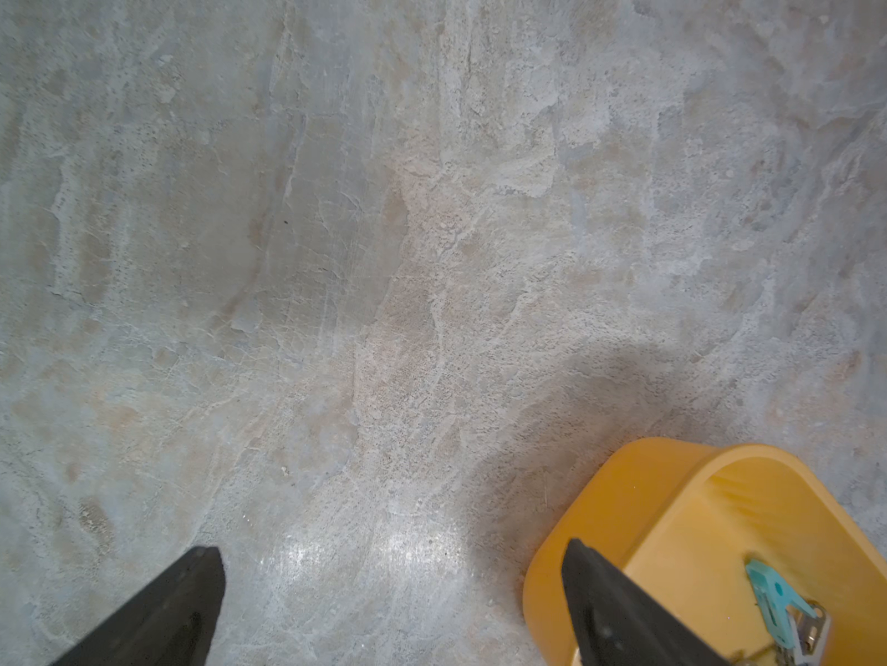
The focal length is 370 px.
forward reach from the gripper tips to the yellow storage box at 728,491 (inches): 4.0
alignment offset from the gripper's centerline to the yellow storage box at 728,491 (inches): 8.0 right / 3.5 down
